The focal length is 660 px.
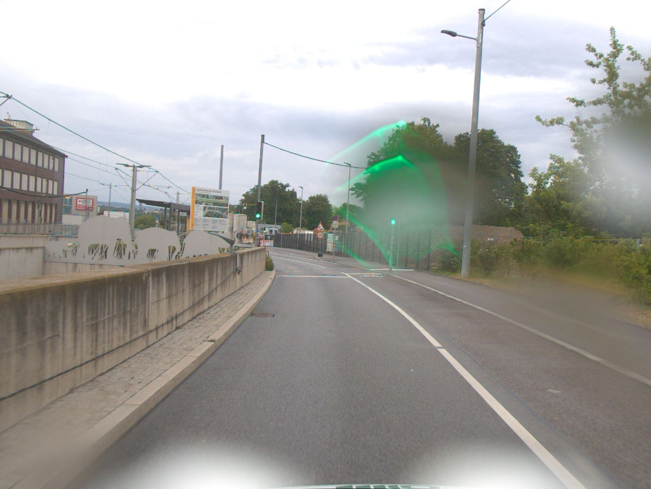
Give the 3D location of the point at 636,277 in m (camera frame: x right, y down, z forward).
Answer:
(8.35, 0.85, 17.27)

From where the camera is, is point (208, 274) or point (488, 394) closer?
point (488, 394)

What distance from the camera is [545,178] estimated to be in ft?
114

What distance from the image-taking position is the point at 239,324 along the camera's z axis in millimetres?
11362

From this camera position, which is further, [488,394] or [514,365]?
[514,365]

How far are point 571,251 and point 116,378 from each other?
17.7m

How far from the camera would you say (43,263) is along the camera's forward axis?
93.7 feet

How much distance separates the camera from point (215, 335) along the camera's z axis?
9665 mm

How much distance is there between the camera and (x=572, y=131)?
3429 centimetres

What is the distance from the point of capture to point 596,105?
33.5 m

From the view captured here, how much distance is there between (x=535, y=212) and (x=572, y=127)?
16.0 ft

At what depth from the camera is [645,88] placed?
32.5 metres

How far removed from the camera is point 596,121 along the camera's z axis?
3214cm

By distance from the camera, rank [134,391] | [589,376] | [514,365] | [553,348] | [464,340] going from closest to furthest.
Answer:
[134,391]
[589,376]
[514,365]
[553,348]
[464,340]

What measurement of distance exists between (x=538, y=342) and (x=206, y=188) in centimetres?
4138

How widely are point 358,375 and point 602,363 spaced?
3300mm

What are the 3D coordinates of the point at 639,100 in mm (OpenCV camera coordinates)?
(16063, -6994, 32889)

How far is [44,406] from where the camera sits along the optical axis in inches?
207

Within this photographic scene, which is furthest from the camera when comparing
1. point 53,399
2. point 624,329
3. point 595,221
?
point 595,221

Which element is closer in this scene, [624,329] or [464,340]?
[464,340]

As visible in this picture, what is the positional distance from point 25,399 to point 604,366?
21.5 ft

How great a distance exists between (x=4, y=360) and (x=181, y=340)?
4445 mm

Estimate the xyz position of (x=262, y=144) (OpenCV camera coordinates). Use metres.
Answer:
(-3.24, -4.88, 33.83)
